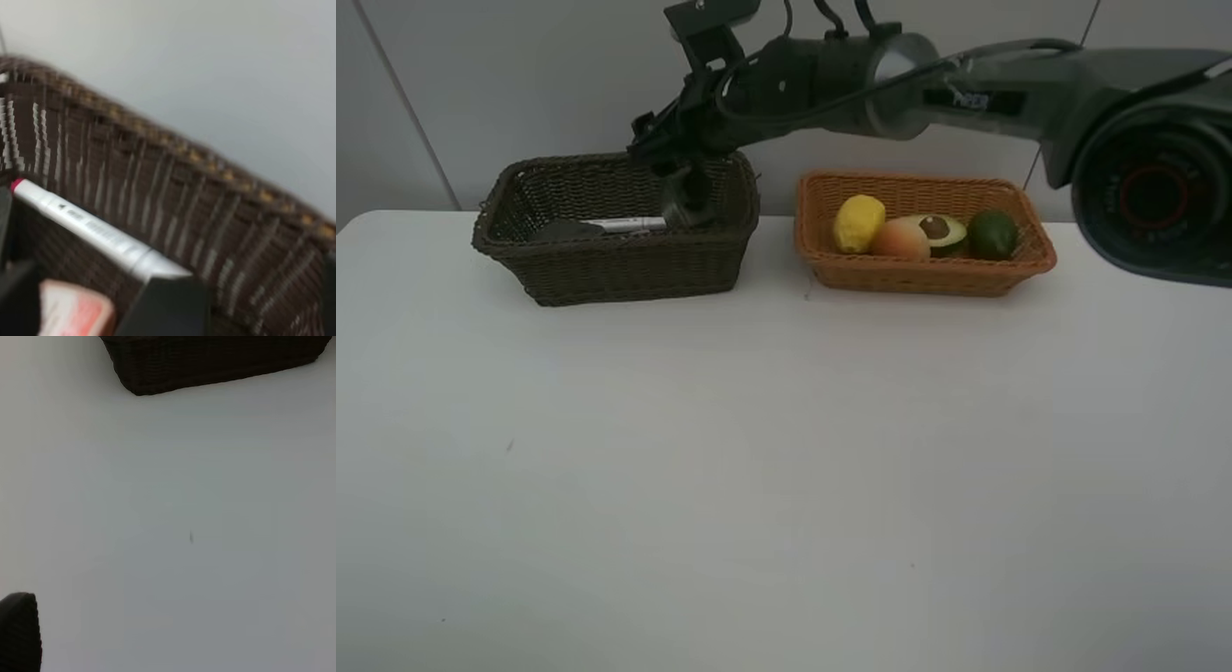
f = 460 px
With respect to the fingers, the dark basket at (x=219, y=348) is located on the right.
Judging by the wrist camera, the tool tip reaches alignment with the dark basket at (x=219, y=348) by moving up.
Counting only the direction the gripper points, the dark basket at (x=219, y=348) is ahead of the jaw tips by 392 millimetres.
